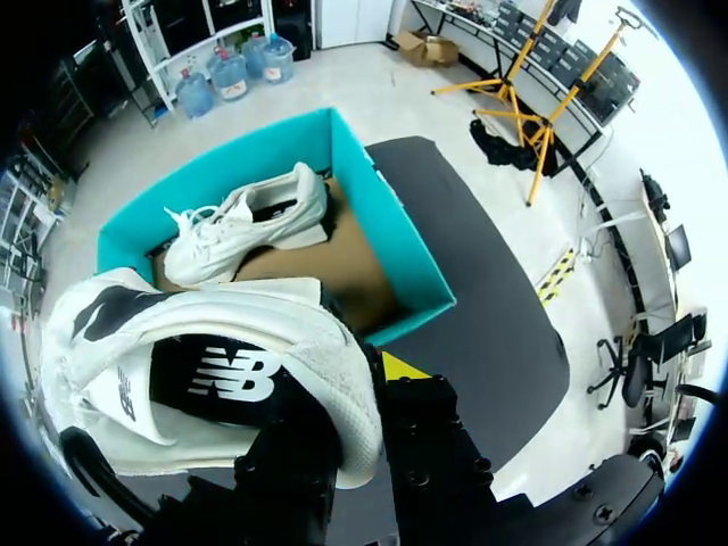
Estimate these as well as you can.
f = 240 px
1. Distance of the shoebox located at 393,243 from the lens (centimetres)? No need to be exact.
29 centimetres
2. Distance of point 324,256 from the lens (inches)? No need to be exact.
14 inches
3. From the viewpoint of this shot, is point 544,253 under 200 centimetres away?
yes
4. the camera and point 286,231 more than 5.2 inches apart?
yes
